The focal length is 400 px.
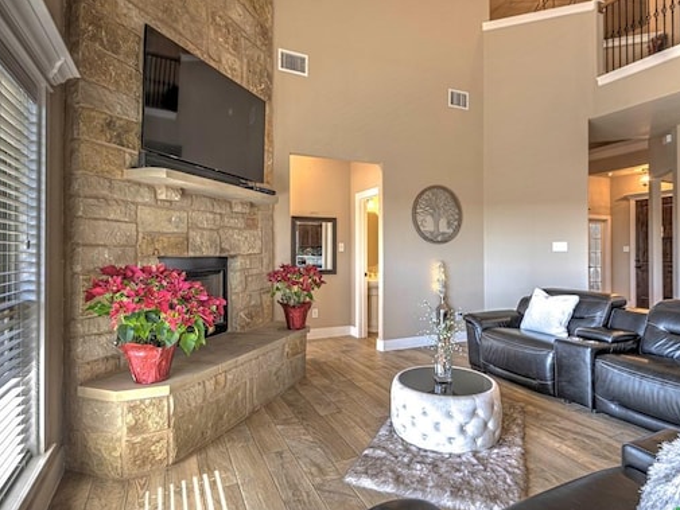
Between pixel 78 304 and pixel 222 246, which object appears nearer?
pixel 78 304

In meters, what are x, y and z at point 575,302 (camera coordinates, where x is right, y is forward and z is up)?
(2.21, 3.65, -0.44)

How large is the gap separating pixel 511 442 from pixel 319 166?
14.4 ft

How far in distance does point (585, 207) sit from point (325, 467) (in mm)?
4796

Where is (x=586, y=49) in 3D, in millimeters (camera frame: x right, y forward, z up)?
(3193, 5087, 2664)

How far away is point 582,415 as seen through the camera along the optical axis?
9.69 ft

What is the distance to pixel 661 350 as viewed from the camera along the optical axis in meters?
2.93

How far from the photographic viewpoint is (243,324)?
12.3 ft

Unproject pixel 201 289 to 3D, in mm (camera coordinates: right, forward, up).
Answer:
(-797, 2335, -203)

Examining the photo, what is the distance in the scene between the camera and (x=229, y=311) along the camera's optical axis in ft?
12.0

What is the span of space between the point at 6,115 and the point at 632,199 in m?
10.00

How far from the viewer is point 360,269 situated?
5.84 metres

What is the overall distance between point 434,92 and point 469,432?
4507 millimetres

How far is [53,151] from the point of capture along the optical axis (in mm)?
2225

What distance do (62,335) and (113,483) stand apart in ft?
2.81

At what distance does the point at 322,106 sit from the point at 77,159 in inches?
114

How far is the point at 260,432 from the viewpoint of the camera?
2.73 m

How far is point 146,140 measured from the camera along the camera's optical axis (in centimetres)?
276

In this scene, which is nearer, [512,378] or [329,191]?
[512,378]

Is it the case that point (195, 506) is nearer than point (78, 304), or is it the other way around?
point (195, 506)

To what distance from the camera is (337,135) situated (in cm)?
480

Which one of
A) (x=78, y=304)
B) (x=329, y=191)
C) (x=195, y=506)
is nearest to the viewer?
(x=195, y=506)

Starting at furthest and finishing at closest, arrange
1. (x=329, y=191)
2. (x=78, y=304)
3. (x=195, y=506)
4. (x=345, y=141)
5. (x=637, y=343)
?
(x=329, y=191) > (x=345, y=141) > (x=637, y=343) > (x=78, y=304) > (x=195, y=506)
